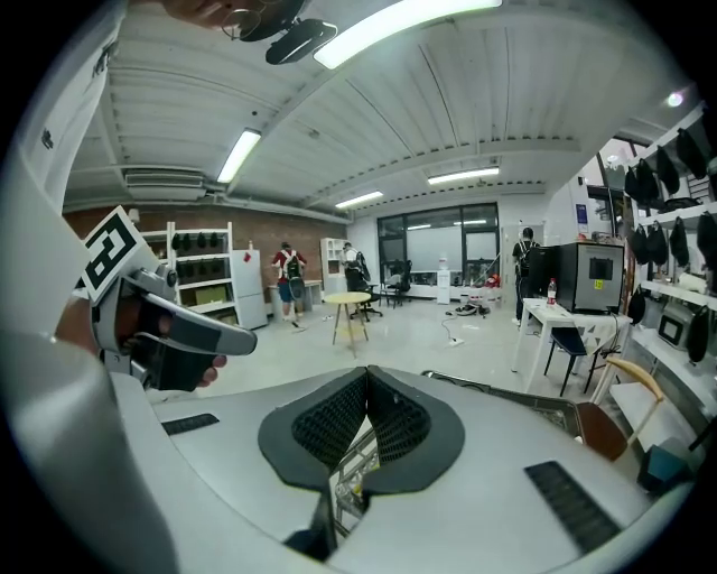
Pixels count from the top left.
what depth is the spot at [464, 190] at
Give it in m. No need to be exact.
3.54 metres
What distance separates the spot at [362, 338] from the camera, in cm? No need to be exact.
252 centimetres
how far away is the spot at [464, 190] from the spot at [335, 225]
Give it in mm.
3883 millimetres
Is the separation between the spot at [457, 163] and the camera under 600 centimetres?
yes
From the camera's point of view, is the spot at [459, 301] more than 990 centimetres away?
no
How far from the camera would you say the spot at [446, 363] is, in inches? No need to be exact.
66 inches
